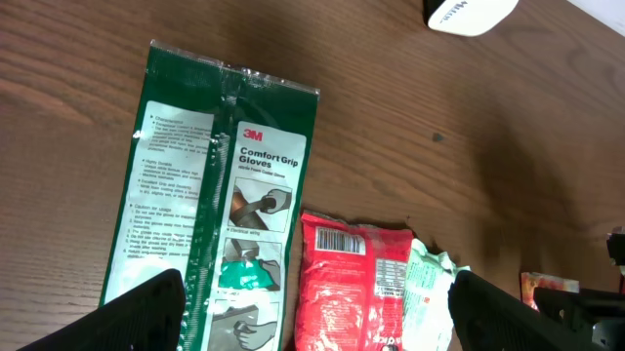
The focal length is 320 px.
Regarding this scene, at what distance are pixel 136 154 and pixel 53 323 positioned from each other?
0.13m

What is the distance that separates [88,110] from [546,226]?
511mm

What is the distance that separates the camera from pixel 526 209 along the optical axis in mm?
396

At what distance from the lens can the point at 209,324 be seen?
0.773 feet

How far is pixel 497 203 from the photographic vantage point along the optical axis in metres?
0.38

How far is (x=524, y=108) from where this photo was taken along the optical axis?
0.41m

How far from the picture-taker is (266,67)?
28.6 cm

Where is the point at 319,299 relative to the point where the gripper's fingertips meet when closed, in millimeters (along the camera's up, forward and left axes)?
(-65, 159, -5)

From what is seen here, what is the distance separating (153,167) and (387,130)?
220 mm

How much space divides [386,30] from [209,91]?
8.03 inches

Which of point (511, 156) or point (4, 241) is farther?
point (511, 156)

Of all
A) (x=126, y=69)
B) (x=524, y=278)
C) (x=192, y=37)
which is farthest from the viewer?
(x=524, y=278)

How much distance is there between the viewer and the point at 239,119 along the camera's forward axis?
25.9cm

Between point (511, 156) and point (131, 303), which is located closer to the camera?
point (131, 303)

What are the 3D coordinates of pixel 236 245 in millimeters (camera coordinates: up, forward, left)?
(-53, 247, 61)

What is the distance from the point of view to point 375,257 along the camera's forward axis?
0.27m

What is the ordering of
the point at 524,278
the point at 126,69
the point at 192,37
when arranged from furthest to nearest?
the point at 524,278, the point at 192,37, the point at 126,69

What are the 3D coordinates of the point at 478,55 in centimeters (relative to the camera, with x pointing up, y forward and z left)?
(15.1, 39.0, -20.2)

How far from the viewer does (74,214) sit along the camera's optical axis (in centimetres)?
22.3

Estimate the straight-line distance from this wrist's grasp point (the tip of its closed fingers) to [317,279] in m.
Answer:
0.17

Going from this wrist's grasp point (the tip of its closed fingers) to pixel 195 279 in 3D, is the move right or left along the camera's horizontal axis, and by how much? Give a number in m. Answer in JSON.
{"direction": "left", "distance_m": 0.089}

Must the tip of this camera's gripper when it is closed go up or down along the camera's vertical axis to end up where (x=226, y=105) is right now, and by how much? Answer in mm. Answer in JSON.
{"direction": "up", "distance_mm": 91}

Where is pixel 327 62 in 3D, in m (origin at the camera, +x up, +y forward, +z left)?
(0.111, 0.310, -0.012)

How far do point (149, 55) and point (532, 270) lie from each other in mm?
472

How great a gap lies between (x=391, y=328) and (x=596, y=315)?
0.485 ft

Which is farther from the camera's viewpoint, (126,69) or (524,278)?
(524,278)

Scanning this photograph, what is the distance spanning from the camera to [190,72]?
0.25 m
